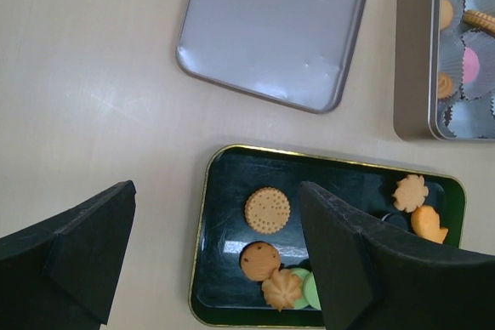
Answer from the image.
| fingertips → the dark tray near (224, 299) | 242 mm |
